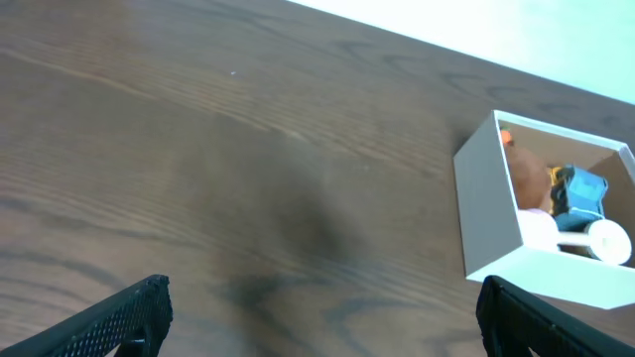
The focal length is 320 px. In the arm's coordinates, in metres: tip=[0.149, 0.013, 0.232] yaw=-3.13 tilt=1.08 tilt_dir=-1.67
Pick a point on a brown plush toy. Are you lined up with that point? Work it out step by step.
Brown plush toy: at (526, 165)
Where the gripper would land, going straight down: below the picture
Gap right in the picture: about 0.269 m
Gap up in the picture: about 0.196 m
Picture right, in the arm's axes = (cos(yaw), sin(yaw)) = (cos(-3.13), sin(-3.13)) = (-1.000, -0.012)
Picture up, in the arm's axes = (-sin(yaw), cos(yaw)) = (0.012, -1.000)
Move = gap right * picture right + gap up * picture up = 0.269 * (-1.000, -0.012) + 0.196 * (0.012, -1.000) = (-0.267, -0.199) m
Goal = tip + move = (0.149, 0.013) + (-0.267, -0.199) = (-0.118, -0.186) m
Length of the move = sqrt((-0.267)^2 + (-0.199)^2) = 0.333 m
Lined up (within 0.02 m)? 0.333 >= 0.02, so no
